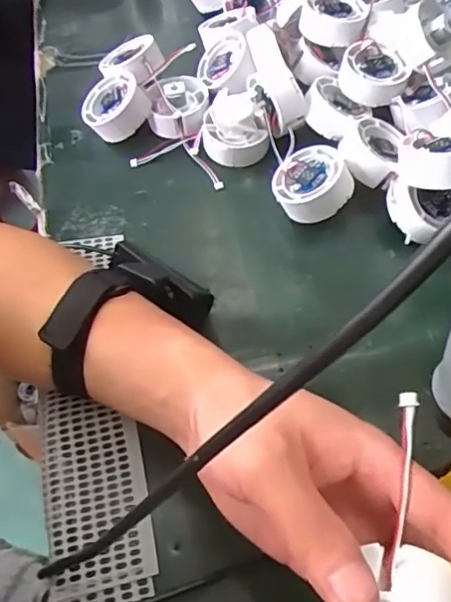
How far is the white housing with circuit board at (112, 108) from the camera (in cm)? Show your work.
Edges: (86, 125), (134, 77)
Actual size ≈ 5.6 cm
Size in the image = √((134 − 86)² + (125 − 77)²) = 68 px
Focal length ≈ 570 px
Distance = focal length × actual size ÷ size in the image = 570 × 5.6 ÷ 68 = 46.9 cm
